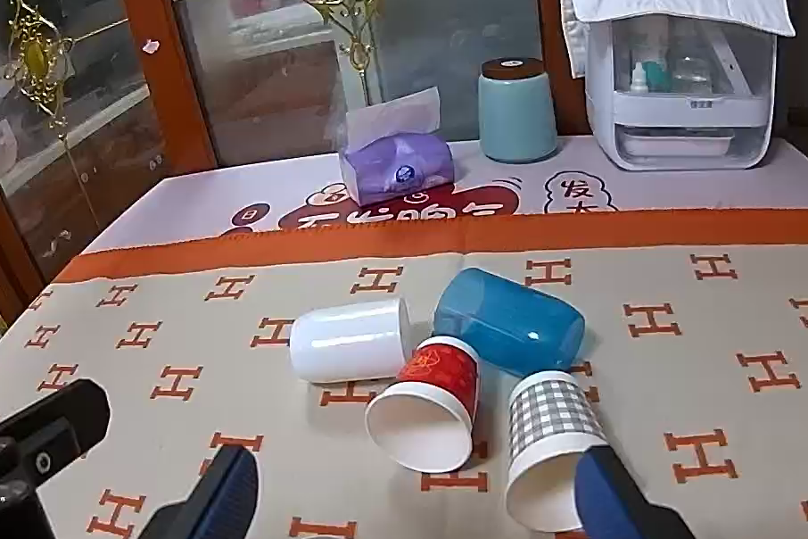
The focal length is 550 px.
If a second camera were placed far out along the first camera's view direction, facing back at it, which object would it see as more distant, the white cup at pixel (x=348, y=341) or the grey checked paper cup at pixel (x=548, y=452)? the grey checked paper cup
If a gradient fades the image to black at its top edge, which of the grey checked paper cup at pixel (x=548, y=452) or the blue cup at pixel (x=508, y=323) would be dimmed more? the blue cup
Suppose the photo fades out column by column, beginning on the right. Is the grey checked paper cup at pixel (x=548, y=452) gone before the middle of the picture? yes
